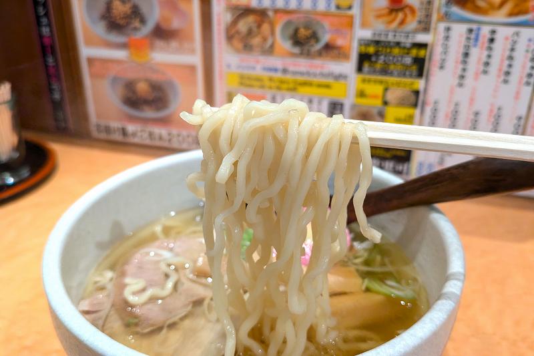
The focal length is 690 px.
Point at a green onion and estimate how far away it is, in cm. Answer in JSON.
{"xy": [388, 288], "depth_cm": 38.4}
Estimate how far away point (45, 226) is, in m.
0.467
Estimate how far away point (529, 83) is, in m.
0.453
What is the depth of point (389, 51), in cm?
46.7
